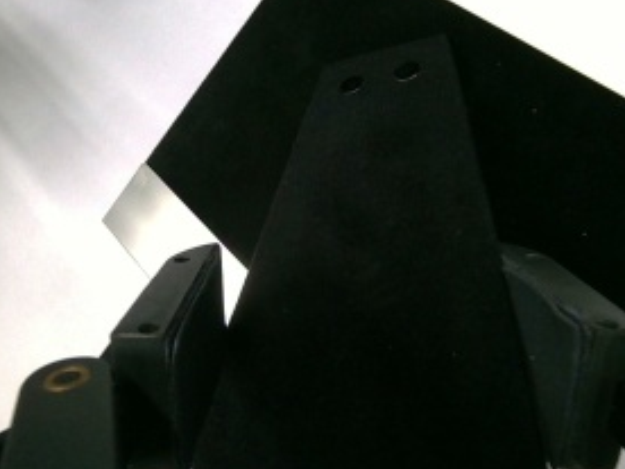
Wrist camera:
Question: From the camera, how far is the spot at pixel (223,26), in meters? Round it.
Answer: 0.18 m

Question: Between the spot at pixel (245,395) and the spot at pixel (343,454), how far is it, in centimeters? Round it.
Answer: 2 cm

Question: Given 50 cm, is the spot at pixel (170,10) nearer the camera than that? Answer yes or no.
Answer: yes

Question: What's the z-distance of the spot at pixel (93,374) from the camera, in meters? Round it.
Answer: 0.06 m

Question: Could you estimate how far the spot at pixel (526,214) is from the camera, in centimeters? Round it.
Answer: 13 cm

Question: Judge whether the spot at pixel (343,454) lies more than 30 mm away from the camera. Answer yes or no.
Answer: yes

